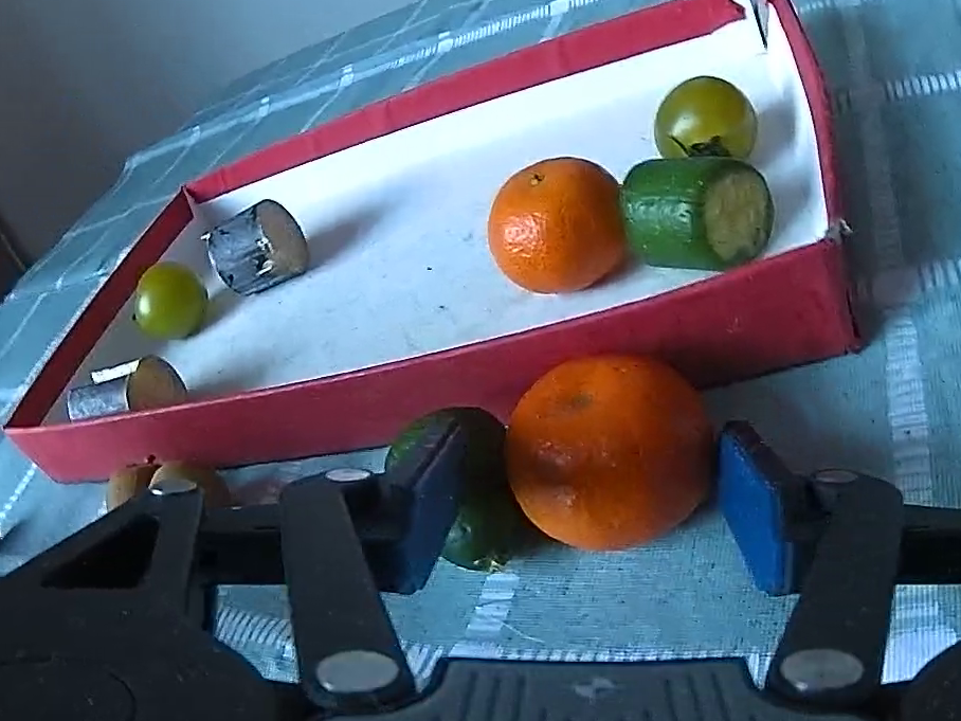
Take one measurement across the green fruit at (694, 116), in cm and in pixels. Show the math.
Actual size ≈ 3.2 cm
Edges: (656, 116), (756, 118)
Size in the image = √((756 - 656)² + (118 - 116)²) = 100 px
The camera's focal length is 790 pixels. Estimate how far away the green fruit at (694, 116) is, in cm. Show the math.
Depth = focal length · actual size / size in the image = 790 · 3.2 / 100 = 25.3 cm
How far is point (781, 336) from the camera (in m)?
0.177
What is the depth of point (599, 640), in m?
0.142
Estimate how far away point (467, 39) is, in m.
0.514
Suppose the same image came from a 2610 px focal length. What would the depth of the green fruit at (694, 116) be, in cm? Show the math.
Depth = focal length · actual size / size in the image = 2610 · 3.2 / 100 = 83.5 cm
